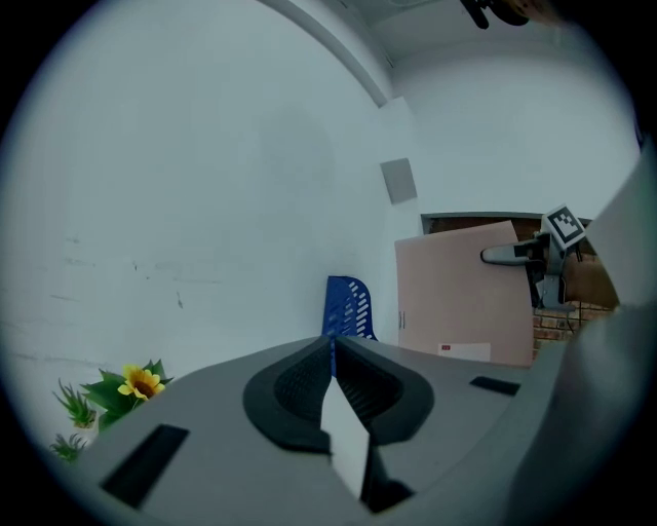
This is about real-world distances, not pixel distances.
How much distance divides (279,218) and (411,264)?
30.3cm

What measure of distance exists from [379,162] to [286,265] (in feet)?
2.36

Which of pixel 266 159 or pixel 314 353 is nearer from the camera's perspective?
pixel 314 353

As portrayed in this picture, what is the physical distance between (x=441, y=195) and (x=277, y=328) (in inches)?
37.64

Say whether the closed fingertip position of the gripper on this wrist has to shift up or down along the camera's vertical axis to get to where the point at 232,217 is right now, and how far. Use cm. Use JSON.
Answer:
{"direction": "up", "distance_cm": 13.4}

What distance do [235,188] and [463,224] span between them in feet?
3.50

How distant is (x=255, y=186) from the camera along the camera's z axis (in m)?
0.28

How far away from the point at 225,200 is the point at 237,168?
0.234 feet

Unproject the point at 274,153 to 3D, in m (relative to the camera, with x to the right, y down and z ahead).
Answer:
(-0.125, -0.248, 0.307)

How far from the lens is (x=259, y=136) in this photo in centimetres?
27.2

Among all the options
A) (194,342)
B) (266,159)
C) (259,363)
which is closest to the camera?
(259,363)

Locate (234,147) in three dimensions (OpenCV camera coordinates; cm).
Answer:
(-18.8, -22.6, 24.1)

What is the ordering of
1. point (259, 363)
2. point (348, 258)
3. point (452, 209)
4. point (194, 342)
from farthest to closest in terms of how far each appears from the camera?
point (452, 209)
point (348, 258)
point (194, 342)
point (259, 363)

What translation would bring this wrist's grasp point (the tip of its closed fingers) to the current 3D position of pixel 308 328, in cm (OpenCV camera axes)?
(-6.5, 14.0, 30.5)

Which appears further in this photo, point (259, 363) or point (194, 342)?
point (194, 342)

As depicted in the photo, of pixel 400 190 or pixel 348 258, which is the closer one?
pixel 348 258

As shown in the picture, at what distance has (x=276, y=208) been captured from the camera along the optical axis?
1.074 feet

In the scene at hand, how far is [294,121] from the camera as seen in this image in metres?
0.33

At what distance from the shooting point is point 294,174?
35.2cm

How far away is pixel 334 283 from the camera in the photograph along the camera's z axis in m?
0.45

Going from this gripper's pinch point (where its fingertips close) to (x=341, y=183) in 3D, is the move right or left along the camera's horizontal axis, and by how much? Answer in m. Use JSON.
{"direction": "right", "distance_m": 0.034}

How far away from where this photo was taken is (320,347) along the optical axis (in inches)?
3.49

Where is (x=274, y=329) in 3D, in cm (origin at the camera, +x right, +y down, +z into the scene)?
(-12.7, 16.3, 33.6)

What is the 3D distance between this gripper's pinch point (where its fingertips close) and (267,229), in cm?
27.5

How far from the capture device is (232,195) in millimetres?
255

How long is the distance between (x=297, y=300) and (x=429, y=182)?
901mm

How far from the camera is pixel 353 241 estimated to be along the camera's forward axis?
1.821 ft
